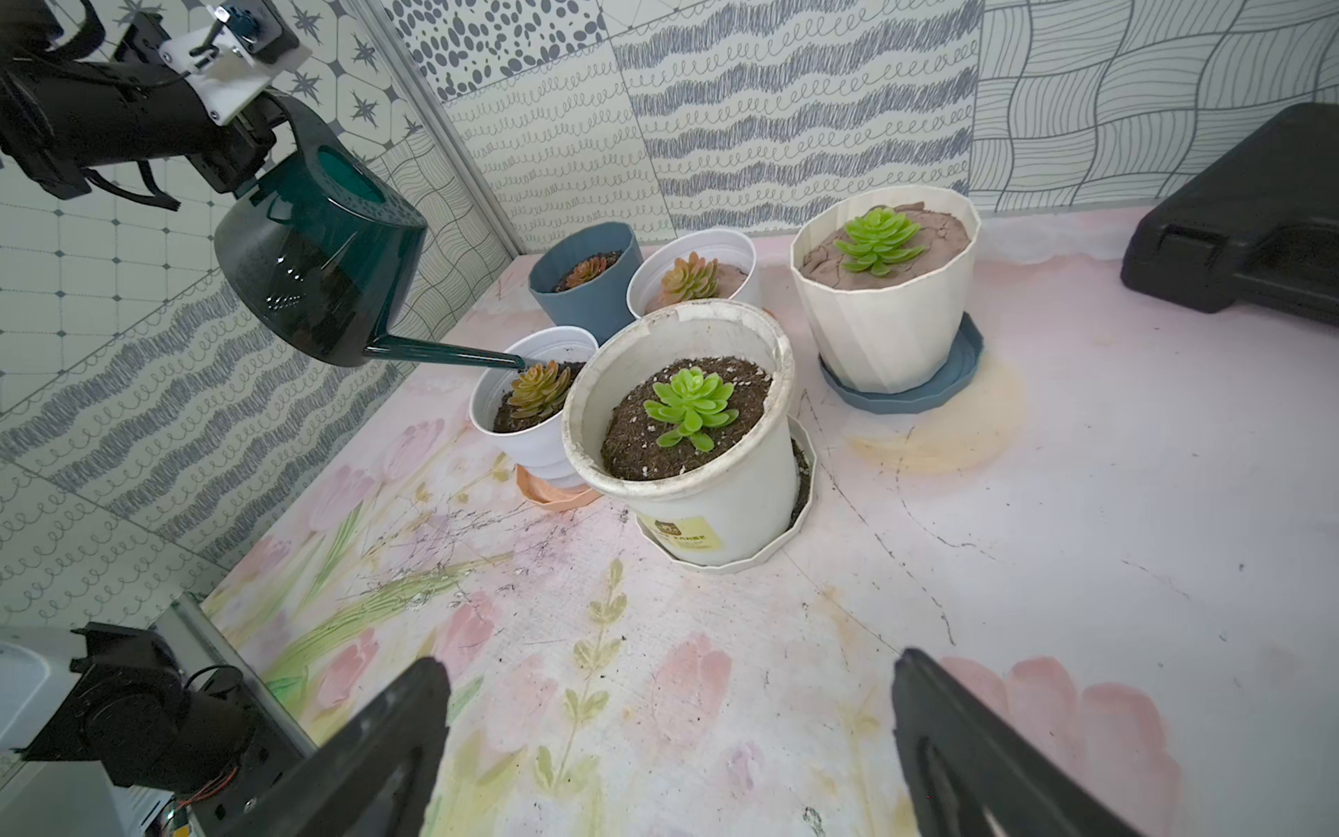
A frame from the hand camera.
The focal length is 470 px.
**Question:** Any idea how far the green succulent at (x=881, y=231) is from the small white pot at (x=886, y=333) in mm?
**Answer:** 76 mm

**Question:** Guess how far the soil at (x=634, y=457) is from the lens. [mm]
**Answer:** 338 mm

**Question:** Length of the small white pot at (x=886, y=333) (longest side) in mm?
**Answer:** 164 mm

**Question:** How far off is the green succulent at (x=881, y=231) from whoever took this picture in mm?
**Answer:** 366 mm

